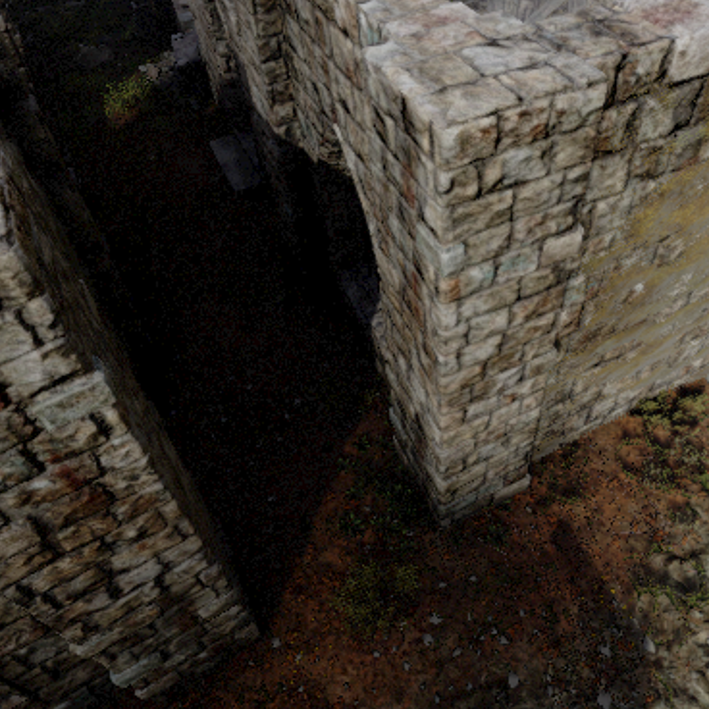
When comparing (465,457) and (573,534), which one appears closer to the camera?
(465,457)

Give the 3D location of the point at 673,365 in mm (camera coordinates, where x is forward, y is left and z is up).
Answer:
(8629, -4489, -87)

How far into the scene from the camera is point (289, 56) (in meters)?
7.79

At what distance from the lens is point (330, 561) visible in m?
8.45

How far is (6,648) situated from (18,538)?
7.22 feet

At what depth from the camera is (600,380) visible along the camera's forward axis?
309 inches

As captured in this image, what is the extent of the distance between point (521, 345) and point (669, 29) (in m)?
2.99

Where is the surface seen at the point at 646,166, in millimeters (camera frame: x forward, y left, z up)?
(5189, -2603, 1685)

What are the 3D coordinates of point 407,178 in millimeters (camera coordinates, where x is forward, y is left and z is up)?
(4562, -416, 1374)

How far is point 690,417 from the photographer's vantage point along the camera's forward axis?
29.3 feet

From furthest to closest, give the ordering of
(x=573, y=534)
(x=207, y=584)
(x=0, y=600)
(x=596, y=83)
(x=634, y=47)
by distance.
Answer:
(x=573, y=534), (x=207, y=584), (x=0, y=600), (x=634, y=47), (x=596, y=83)

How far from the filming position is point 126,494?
4.72 meters

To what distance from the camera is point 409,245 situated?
16.9 ft

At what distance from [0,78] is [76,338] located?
467 centimetres

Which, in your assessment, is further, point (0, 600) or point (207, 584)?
point (207, 584)

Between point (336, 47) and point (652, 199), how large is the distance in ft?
11.4

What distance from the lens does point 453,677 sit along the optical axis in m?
7.48

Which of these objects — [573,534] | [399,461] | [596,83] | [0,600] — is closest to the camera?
[596,83]

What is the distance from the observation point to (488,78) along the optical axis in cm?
397

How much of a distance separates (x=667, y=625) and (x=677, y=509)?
1.43 metres

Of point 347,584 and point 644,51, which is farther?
point 347,584

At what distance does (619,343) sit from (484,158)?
4224 millimetres

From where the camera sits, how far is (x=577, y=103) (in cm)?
394
